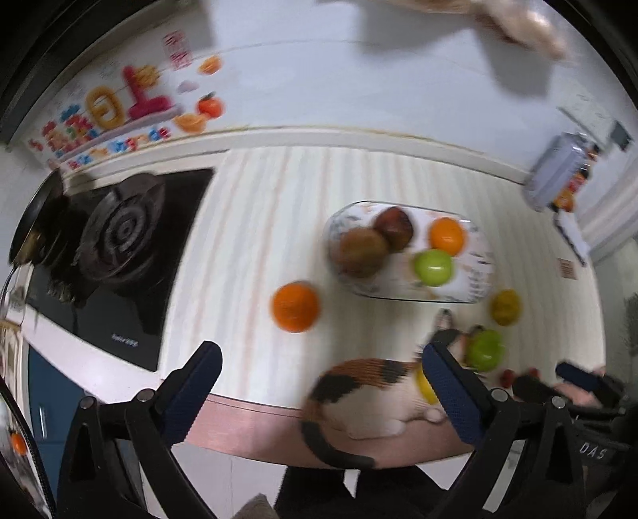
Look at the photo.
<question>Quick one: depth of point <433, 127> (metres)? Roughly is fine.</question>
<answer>approx. 0.39 m</answer>
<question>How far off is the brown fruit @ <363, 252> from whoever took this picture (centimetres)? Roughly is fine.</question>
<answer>approx. 29 cm</answer>
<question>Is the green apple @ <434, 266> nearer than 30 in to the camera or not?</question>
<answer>yes</answer>
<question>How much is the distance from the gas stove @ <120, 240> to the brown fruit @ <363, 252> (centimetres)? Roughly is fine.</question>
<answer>approx. 46 cm</answer>
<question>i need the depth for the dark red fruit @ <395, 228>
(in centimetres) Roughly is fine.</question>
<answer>approx. 31 cm</answer>
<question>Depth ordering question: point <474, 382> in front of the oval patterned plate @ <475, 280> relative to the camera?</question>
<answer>yes</answer>
